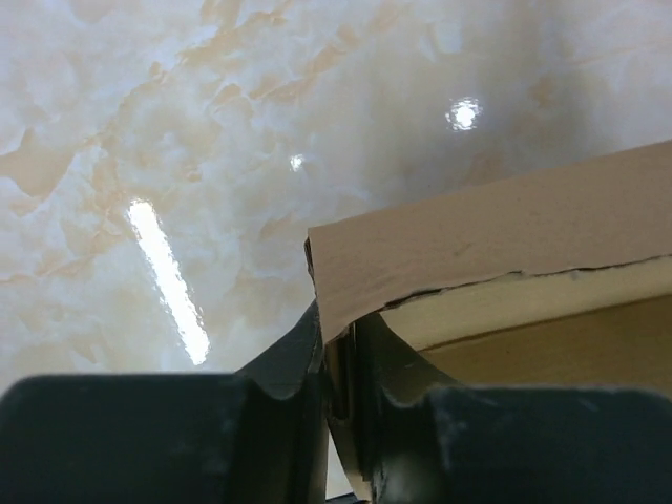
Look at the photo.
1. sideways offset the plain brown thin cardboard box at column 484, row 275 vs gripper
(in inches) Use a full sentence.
To line the gripper up with the plain brown thin cardboard box at column 484, row 275, it needs to move 1.4 in to the right.
